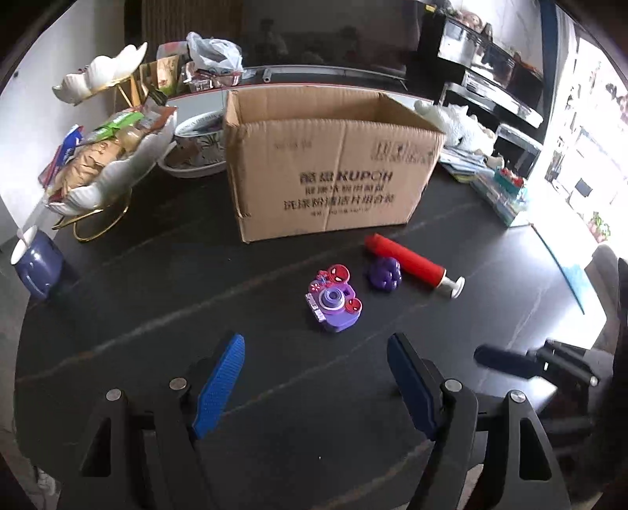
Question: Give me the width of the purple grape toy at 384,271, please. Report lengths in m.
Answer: Around 0.037 m

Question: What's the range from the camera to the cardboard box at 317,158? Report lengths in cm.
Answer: Around 20.8 cm

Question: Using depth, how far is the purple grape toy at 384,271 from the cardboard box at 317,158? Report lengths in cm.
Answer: Around 13.6 cm

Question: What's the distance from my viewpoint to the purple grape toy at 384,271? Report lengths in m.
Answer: Around 0.252 m

